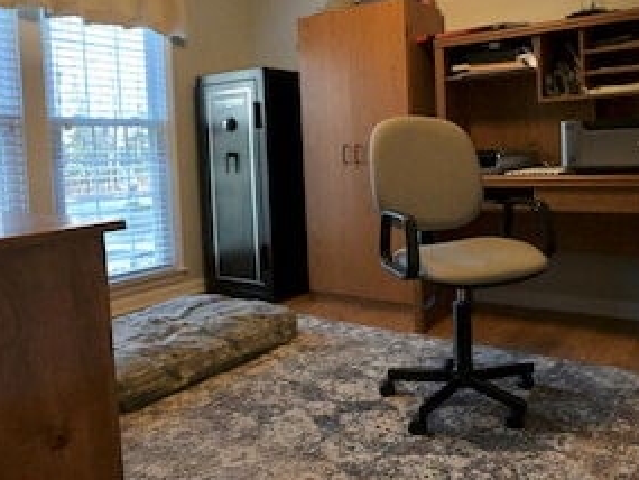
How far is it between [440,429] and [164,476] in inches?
32.4

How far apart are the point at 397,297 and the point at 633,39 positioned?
1.72 m

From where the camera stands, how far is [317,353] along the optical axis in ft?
8.37

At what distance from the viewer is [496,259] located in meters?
1.82

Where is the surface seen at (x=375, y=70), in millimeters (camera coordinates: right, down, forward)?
(317, -904, 2774)

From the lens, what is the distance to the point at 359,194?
3022 millimetres

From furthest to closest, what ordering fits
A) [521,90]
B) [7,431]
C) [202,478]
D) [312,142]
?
[312,142] → [521,90] → [202,478] → [7,431]

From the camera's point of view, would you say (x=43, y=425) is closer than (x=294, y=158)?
Yes

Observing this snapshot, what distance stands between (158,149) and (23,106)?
77cm

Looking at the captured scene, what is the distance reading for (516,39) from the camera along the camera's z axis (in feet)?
7.80

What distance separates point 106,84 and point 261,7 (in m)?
1.18

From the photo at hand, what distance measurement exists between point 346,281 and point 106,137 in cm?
163

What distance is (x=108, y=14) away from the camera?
122 inches

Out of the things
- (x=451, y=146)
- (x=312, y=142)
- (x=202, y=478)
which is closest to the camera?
(x=202, y=478)

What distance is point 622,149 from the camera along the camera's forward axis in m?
2.00

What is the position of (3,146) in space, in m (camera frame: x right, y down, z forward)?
(-1.54, -0.51, 3.06)

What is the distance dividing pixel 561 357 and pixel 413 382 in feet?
2.17

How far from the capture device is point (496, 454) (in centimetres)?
163

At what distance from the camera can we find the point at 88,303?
3.22ft

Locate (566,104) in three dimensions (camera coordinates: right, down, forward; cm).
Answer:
(126, -69, 250)

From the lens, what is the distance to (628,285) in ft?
8.37

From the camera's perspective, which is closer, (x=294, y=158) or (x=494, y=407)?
(x=494, y=407)

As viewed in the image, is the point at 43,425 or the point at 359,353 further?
the point at 359,353
